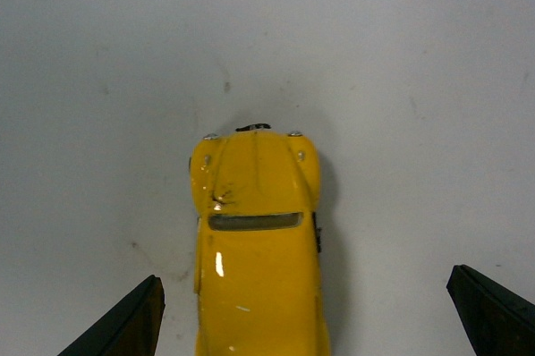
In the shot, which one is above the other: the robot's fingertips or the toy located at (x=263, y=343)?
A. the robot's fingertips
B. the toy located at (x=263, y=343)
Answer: A
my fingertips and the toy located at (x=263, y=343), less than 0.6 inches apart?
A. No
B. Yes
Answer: A
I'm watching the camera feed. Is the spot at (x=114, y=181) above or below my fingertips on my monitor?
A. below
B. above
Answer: B
